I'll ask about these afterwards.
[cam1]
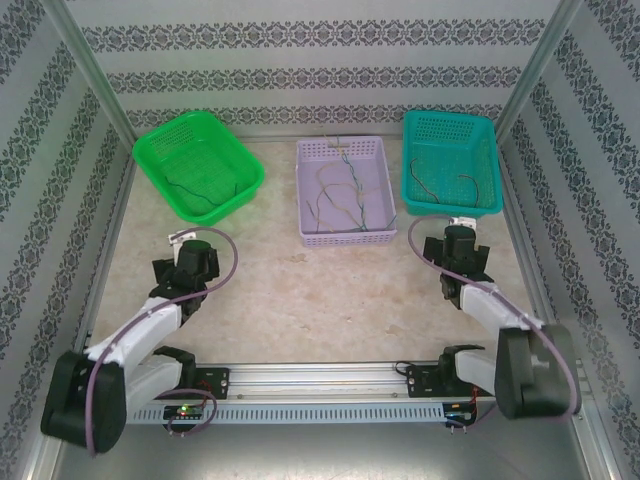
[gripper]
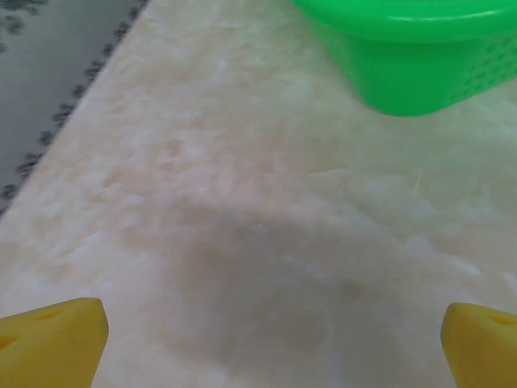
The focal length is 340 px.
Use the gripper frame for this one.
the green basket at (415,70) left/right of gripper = right
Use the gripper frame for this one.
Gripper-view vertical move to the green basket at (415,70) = up
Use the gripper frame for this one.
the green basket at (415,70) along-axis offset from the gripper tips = 4 in
